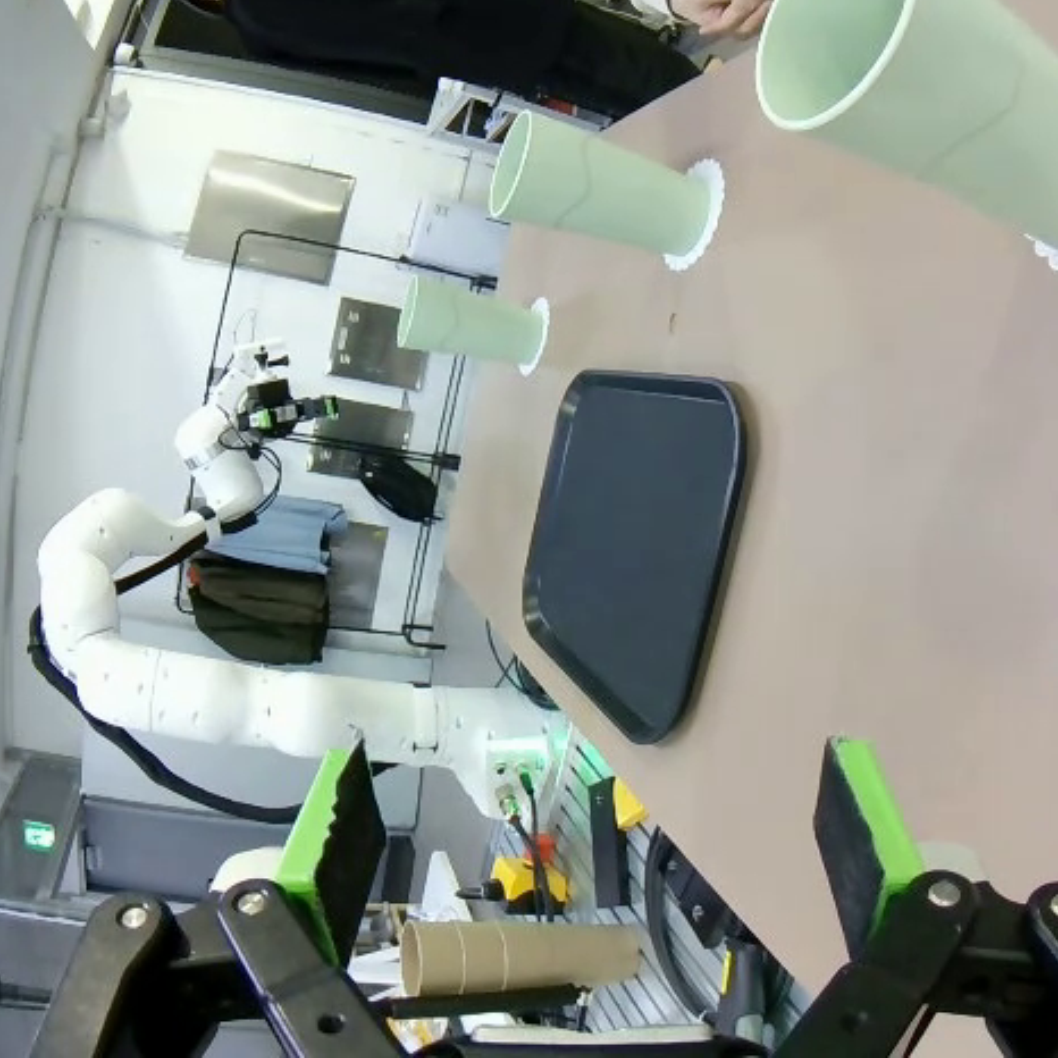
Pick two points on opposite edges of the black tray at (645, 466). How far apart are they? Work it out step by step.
Actual size ≈ 26.4 cm
Edges: (596, 702), (666, 376)
Size in the image = √((666 − 596)² + (702 − 376)²) = 333 px
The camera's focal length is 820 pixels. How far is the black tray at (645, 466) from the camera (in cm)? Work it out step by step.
Distance from the camera = focal length × actual size / size in the image = 820 × 26.4 / 333 = 65.0 cm
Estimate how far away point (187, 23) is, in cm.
345.5
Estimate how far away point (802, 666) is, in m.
0.443
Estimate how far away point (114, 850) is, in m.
4.095
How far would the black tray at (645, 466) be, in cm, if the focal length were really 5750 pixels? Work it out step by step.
Distance from the camera = focal length × actual size / size in the image = 5750 × 26.4 / 333 = 455.9 cm
